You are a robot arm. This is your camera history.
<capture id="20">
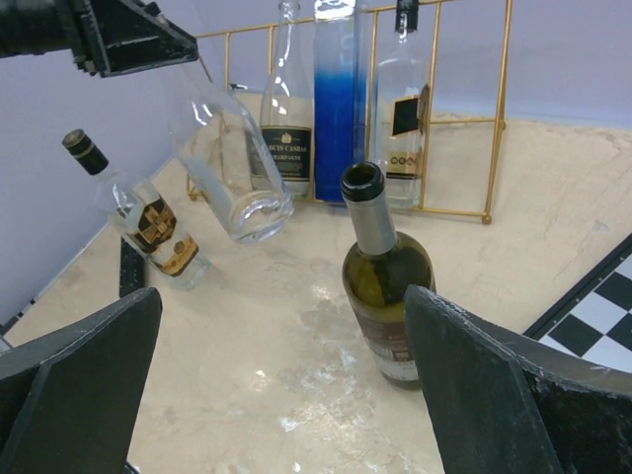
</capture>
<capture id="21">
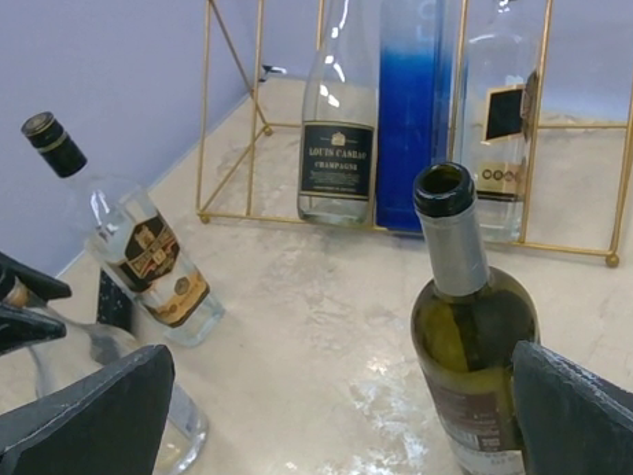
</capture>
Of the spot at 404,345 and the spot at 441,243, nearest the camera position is the spot at 441,243.
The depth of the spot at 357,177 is 648 millimetres.
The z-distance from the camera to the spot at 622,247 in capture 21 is 565 millimetres.
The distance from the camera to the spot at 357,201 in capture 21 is 655 millimetres.
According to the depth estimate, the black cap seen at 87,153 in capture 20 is 478 millimetres from the camera.
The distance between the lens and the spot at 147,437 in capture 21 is 132 millimetres.
